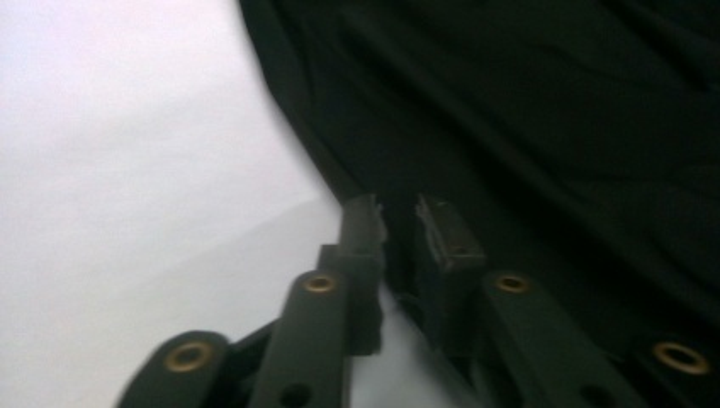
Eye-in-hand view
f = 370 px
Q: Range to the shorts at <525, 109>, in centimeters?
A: about 13.1 cm
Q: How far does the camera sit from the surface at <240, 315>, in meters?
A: about 0.100 m
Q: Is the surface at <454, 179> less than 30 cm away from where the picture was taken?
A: yes
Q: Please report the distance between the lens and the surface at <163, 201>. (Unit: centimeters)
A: about 10.9 cm
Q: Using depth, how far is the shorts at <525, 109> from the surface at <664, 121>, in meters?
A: about 0.058 m
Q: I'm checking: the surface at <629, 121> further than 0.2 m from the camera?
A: no
